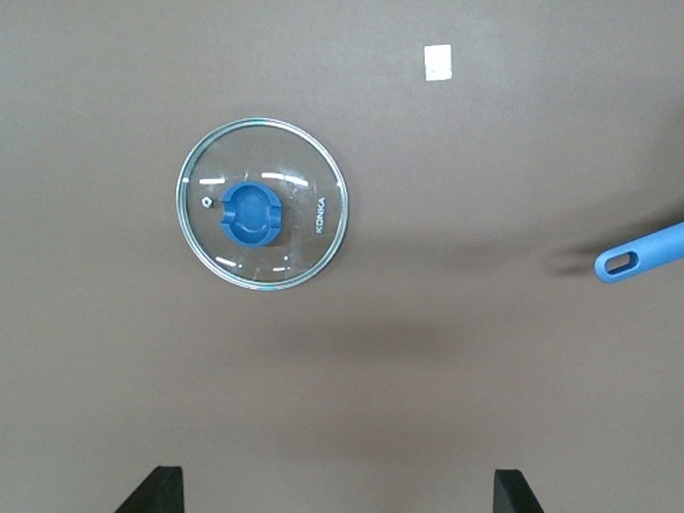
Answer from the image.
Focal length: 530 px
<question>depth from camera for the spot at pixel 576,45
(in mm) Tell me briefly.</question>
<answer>About 484 millimetres.</answer>
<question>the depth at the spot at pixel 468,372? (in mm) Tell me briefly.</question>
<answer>Maybe 557 millimetres.</answer>
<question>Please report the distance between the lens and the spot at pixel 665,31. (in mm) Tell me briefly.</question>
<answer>Depth: 475 millimetres.</answer>
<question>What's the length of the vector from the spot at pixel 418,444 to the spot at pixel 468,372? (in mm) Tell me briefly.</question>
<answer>Straight line: 103 millimetres.</answer>
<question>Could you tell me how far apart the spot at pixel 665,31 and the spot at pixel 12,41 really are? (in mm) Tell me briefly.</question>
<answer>About 611 millimetres, straight-line.</answer>
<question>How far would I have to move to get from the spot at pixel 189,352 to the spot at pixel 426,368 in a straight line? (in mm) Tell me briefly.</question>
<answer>Straight line: 258 millimetres.</answer>
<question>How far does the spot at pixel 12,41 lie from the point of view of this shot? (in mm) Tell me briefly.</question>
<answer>About 522 millimetres from the camera.</answer>
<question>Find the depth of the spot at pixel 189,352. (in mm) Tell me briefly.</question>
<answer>That's 576 millimetres.</answer>
